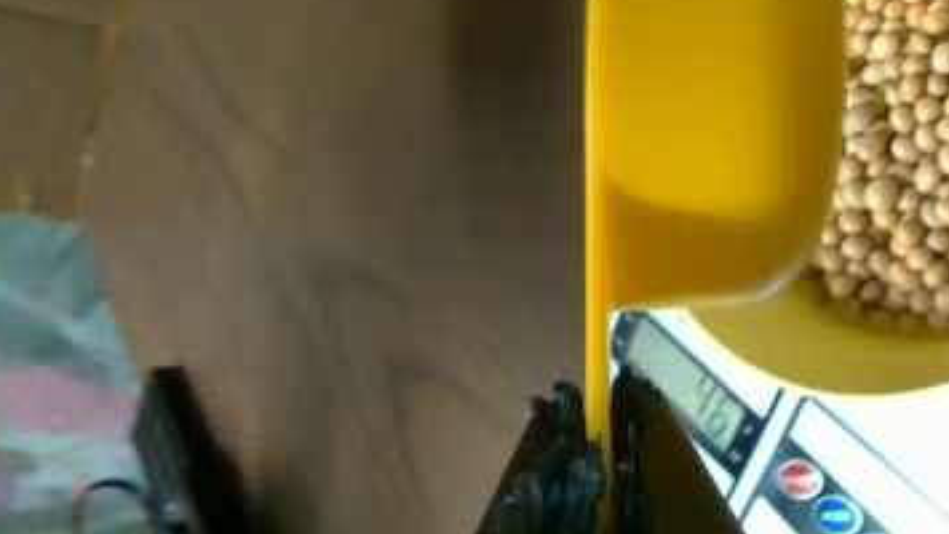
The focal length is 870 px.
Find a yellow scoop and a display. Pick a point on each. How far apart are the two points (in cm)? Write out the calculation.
Yellow scoop: pixel (712, 20), depth: about 9.8 cm
Display: pixel (701, 399), depth: about 27.8 cm
Gap across the image: about 9.6 cm
Depth gap = 27.8 - 9.8 = 18.0 cm
Distance = sqrt(gap across the image^2 + depth gap^2) = sqrt(9.6^2 + 18.0^2) = 20.4 cm
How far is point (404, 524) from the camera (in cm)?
41.3
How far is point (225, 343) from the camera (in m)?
0.58
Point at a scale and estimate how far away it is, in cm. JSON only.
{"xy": [920, 505], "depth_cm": 22.2}
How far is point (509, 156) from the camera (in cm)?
39.1
